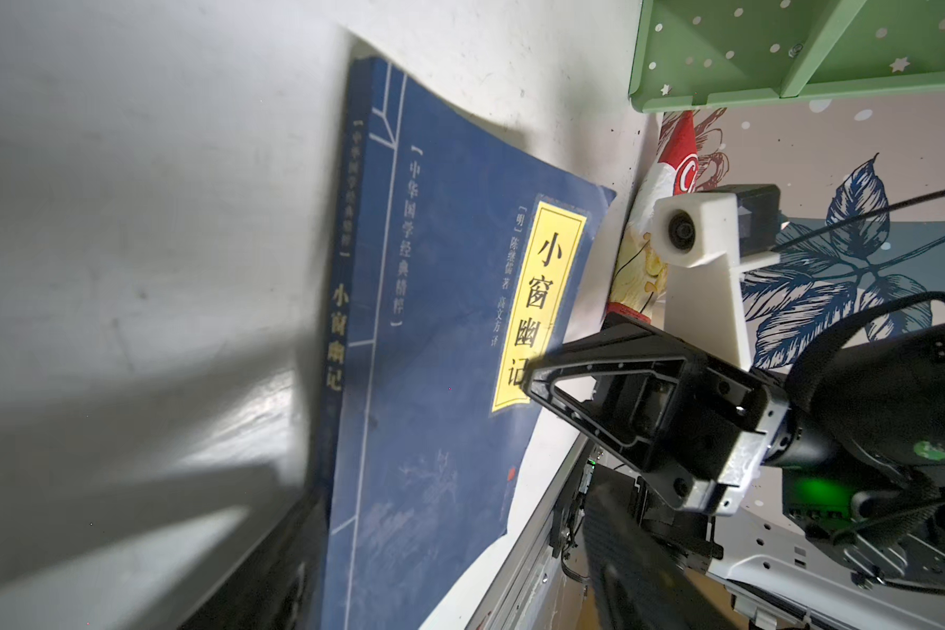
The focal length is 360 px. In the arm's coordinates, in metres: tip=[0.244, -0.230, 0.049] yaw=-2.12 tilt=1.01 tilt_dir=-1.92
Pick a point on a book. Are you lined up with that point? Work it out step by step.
Book: at (468, 227)
Where the gripper would land, going straight down: (370, 467)
Offset right in the picture: about 0.044 m
Offset up in the picture: about 0.064 m
Picture right, in the arm's axes = (cos(yaw), sin(yaw)) = (cos(-2.12), sin(-2.12)) = (-0.522, -0.853)
Picture up, in the arm's axes = (-sin(yaw), cos(yaw)) = (0.853, -0.522)
Move = offset right * picture right + offset up * picture up = 0.044 * (-0.522, -0.853) + 0.064 * (0.853, -0.522) = (0.032, -0.071) m
New position = tip + move = (0.244, -0.230) + (0.032, -0.071) = (0.276, -0.301) m
Length of the move = sqrt(0.032^2 + (-0.071)^2) = 0.078 m
Lined up (within 0.02 m)? 0.078 >= 0.02, so no
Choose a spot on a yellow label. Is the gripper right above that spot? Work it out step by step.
Yellow label: at (556, 234)
Where the gripper would land, going straight down: (370, 467)
Offset right in the picture: about 0.107 m
Offset up in the picture: about 0.056 m
Picture right, in the arm's axes = (cos(yaw), sin(yaw)) = (cos(-2.12), sin(-2.12)) = (-0.522, -0.853)
Picture up, in the arm's axes = (-sin(yaw), cos(yaw)) = (0.853, -0.522)
Move = offset right * picture right + offset up * picture up = 0.107 * (-0.522, -0.853) + 0.056 * (0.853, -0.522) = (-0.008, -0.121) m
New position = tip + move = (0.244, -0.230) + (-0.008, -0.121) = (0.236, -0.351) m
Length of the move = sqrt((-0.008)^2 + (-0.121)^2) = 0.121 m
Lined up (within 0.02 m)? 0.121 >= 0.02, so no
